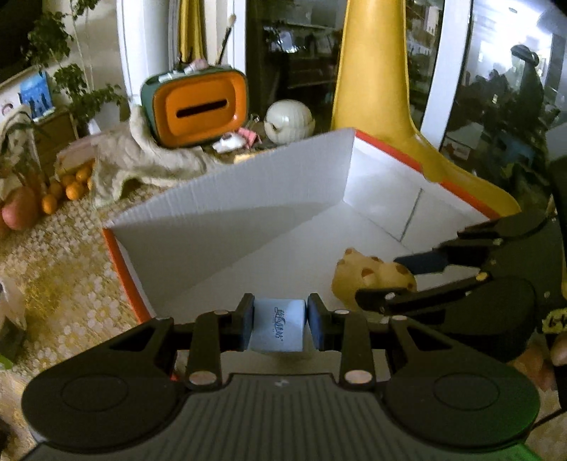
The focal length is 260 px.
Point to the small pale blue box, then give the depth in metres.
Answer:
(279, 328), 0.134 metres

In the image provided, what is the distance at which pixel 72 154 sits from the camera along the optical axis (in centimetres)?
38.5

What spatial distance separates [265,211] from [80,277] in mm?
238

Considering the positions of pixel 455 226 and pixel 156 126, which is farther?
pixel 156 126

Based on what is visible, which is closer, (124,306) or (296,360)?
(296,360)

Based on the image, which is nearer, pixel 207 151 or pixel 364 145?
pixel 364 145

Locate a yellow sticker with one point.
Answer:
[557,321]

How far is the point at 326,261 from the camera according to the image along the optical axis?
0.928ft

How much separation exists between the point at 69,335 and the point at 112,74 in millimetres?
1700

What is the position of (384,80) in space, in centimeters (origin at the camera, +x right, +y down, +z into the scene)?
(20.8, -31.3, 43.7)

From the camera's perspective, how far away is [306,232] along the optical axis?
0.312m

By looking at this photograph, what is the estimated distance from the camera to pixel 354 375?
0.060m

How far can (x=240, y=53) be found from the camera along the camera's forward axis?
1.216m

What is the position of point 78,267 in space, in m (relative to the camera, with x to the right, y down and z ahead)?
(-0.255, 0.039, 0.260)

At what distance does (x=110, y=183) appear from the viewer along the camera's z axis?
369mm

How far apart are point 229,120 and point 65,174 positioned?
0.341m

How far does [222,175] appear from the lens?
0.204 m

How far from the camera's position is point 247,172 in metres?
0.221

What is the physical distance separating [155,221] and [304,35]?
2929mm
